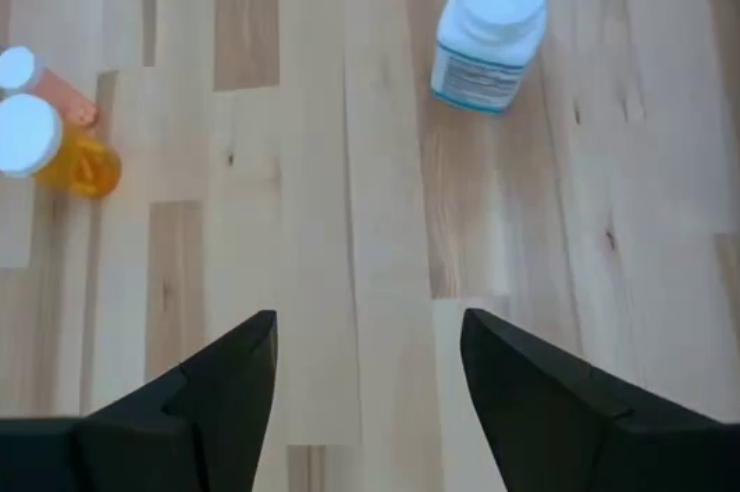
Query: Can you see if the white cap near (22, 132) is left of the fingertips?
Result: Yes.
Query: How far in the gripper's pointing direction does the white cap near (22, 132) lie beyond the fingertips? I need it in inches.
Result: About 6.1 inches.
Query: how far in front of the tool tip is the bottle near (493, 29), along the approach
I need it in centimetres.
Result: About 12.9 centimetres.
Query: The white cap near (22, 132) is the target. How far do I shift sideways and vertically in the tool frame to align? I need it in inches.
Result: 7.0 inches to the left and 1.3 inches up.
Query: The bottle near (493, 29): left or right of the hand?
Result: Right.
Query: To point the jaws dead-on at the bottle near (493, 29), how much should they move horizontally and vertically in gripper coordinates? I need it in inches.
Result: 2.4 inches to the right and 3.1 inches up.
